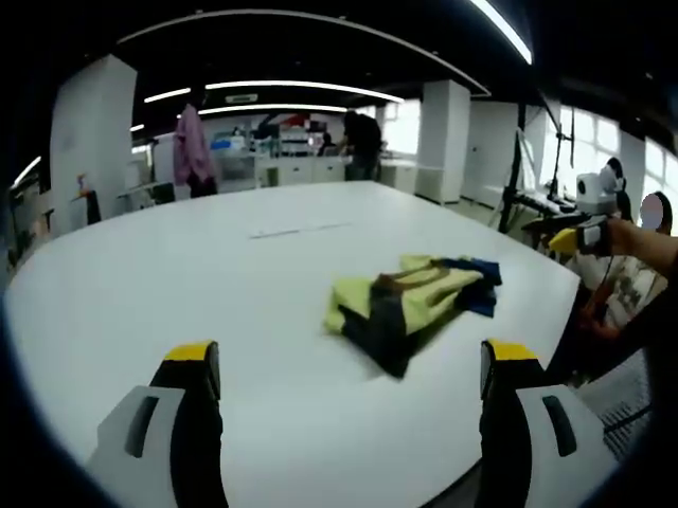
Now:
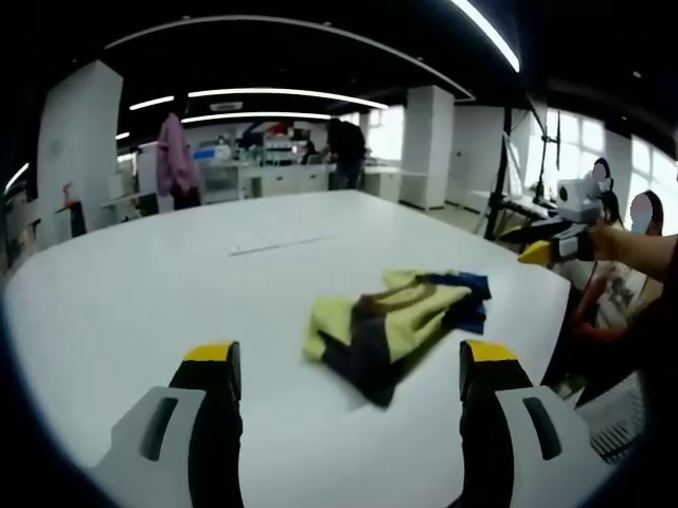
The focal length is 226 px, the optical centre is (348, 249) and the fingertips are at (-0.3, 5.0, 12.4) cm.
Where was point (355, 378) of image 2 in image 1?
[372, 350]
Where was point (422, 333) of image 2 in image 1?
[436, 310]
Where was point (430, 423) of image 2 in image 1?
[444, 396]
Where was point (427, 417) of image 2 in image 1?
[440, 389]
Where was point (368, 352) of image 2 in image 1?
[385, 326]
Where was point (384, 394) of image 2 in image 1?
[399, 365]
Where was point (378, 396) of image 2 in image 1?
[394, 367]
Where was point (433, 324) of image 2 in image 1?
[447, 303]
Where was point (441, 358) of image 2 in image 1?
[454, 336]
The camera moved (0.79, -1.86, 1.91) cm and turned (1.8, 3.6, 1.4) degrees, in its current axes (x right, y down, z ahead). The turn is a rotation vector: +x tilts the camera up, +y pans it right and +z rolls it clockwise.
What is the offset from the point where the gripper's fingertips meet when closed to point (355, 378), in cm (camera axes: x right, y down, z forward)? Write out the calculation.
Same point in image 1: (372, 350)
Lens distortion: too large to triangulate
Depth ≈ 21.6 cm
Right of the camera ≈ 0.8 cm
Down from the camera ≈ 14.0 cm
From the fingertips = (right, down, depth) - fingertips = (0.8, 14.0, 21.6) - (-0.3, 5.0, 12.4) = (1.1, 9.0, 9.2) cm
Would the fingertips close on that exact spot? no
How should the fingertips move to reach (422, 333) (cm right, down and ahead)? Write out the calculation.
Same point in image 1: (436, 310)
Lens distortion: too large to triangulate
Depth ≈ 24.4 cm
Right of the camera ≈ 8.7 cm
Down from the camera ≈ 10.0 cm
From the fingertips = (right, down, depth) - fingertips = (8.7, 10.0, 24.4) - (-0.3, 5.0, 12.4) = (9.0, 5.0, 12.0) cm
Would the fingertips close on that exact spot? no
